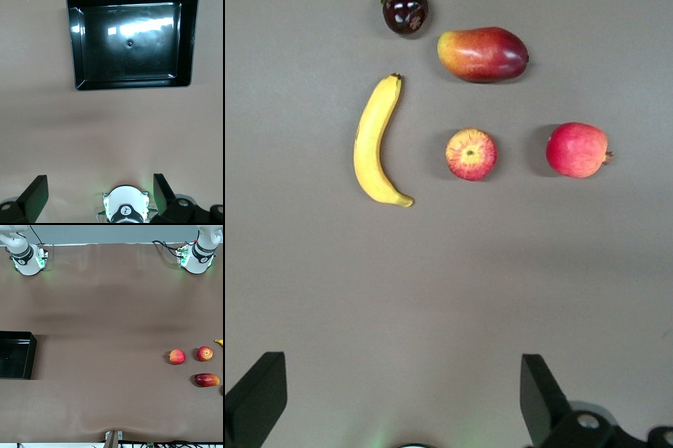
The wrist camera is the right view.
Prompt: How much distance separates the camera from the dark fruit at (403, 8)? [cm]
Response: around 51.4 centimetres

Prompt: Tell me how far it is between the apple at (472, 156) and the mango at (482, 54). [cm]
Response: around 13.1 centimetres

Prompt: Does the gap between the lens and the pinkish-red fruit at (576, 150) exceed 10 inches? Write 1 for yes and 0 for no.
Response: 1

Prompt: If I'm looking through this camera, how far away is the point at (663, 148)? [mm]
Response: around 590 millimetres

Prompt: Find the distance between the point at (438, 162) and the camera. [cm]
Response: around 60.7 centimetres

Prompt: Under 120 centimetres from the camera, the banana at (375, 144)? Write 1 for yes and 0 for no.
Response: 1

